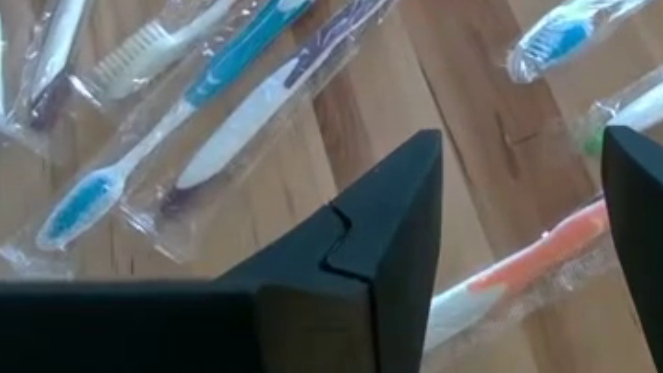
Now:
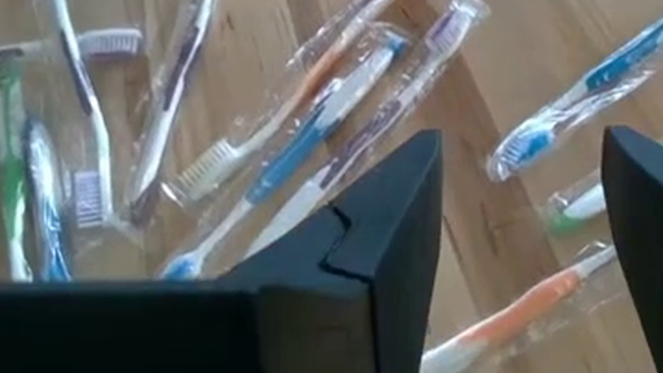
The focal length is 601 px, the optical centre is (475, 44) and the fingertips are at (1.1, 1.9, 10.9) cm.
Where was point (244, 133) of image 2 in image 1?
[184, 15]
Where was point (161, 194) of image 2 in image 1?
[71, 90]
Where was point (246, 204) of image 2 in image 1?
[185, 105]
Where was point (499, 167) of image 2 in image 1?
[522, 65]
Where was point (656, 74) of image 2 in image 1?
out of view
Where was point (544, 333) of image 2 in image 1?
[578, 278]
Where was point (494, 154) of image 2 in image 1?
[515, 48]
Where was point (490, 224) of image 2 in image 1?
[508, 138]
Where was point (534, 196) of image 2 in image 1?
[566, 105]
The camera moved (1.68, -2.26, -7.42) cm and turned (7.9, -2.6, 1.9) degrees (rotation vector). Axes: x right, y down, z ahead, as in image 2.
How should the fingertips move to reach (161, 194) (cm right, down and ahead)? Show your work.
Same point in image 1: (71, 90)
Lens distortion: small
Without the rotation = (71, 90) rotated by (-7.9, 2.6, -1.9) degrees = (104, 185)
Disparity in x = 104 − 161 = -57 px
Pixels from centre = 104 − 475 = -371 px
Depth = (focal length × move right − pixels from centre × move ahead) ÷ disparity = (601 × 1.68 − (-371) × (-7.42)) ÷ (-57) = (1009.68 − 2752.82) ÷ (-57) = -1743.14 ÷ (-57) = 30.6 cm
Right of the camera ≈ -16.2 cm
Down from the camera ≈ 7.7 cm
Offset = (right, down, depth) − fingertips = (-16.2, 7.7, 30.6) − (1.1, 1.9, 10.9) = (-17.3, 5.8, 19.7) cm
Between the fingers? no
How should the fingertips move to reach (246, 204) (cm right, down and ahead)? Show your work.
Same point in image 1: (185, 105)
Lens distortion: small
Without the rotation = (185, 105) rotated by (-7.9, 2.6, -1.9) degrees = (215, 198)
Disparity in x = 215 − 246 = -31 px
Pixels from centre = 215 − 475 = -260 px
Depth = (focal length × move right − pixels from centre × move ahead) ÷ disparity = (601 × 1.68 − (-260) × (-7.42)) ÷ (-31) = (1009.68 − 1929.2) ÷ (-31) = -919.52 ÷ (-31) = 29.7 cm
Right of the camera = (x − centre x) × depth ÷ focal length = (246 − 475) × 29.7 ÷ 601 = -11.3 cm
Down from the camera = (y − centre y) × depth ÷ focal length = (204 − 44) × 29.7 ÷ 601 = 7.9 cm
Offset = (right, down, depth) − fingertips = (-11.3, 7.9, 29.7) − (1.1, 1.9, 10.9) = (-12.4, 6.0, 18.8) cm
Between the fingers? no
